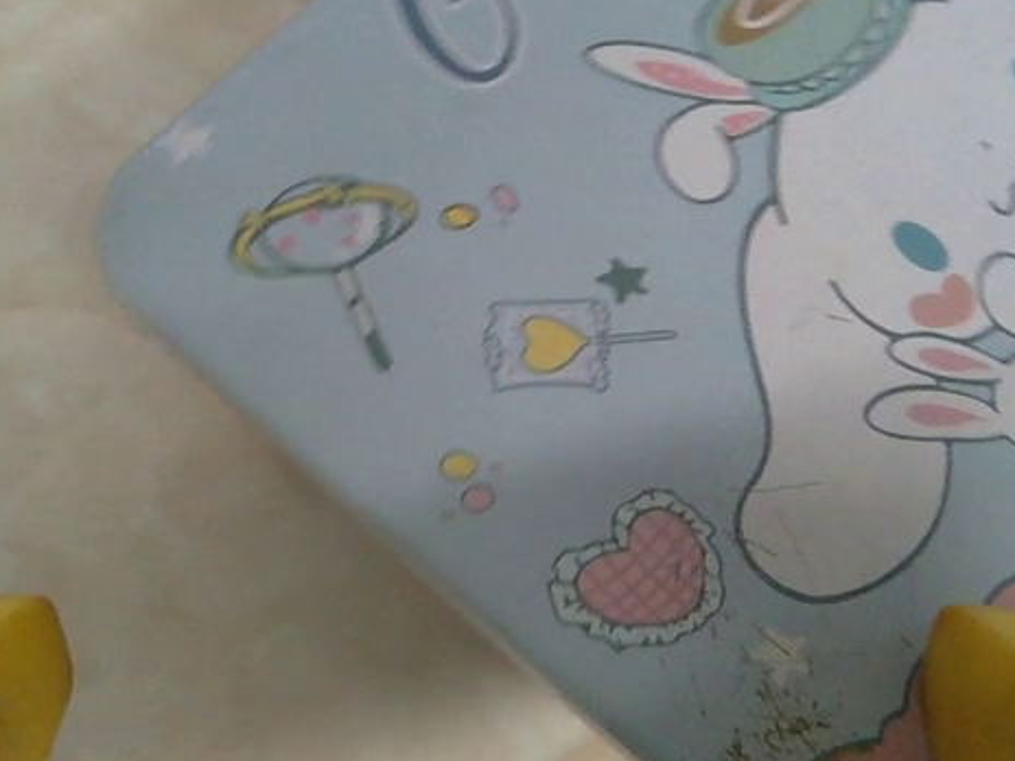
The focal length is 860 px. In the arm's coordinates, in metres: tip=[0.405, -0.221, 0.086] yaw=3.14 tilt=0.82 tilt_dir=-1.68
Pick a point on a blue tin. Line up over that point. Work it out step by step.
Blue tin: at (674, 305)
Where the gripper would land: (491, 646)
Gap right in the picture ~ 0.022 m
Gap up in the picture ~ 0.039 m
Picture right, in the arm's axes = (cos(yaw), sin(yaw)) = (cos(3.14), sin(3.14)) = (-1.000, 0.002)
Picture up, in the arm's axes = (-sin(yaw), cos(yaw)) = (-0.002, -1.000)
Move = gap right * picture right + gap up * picture up = 0.022 * (-1.000, 0.002) + 0.039 * (-0.002, -1.000) = (-0.022, -0.039) m
New position = tip + move = (0.405, -0.221) + (-0.022, -0.039) = (0.383, -0.260) m
Length of the move = sqrt((-0.022)**2 + (-0.039)**2) = 0.045 m
Lined up to begin with (within 0.02 m)? 0.045 >= 0.02, so no
